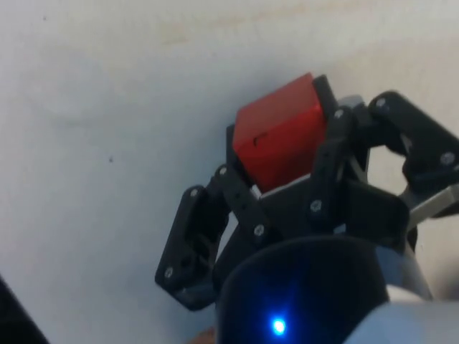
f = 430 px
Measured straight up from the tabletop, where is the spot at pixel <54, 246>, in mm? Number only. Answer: 0
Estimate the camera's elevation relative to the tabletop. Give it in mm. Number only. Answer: 303
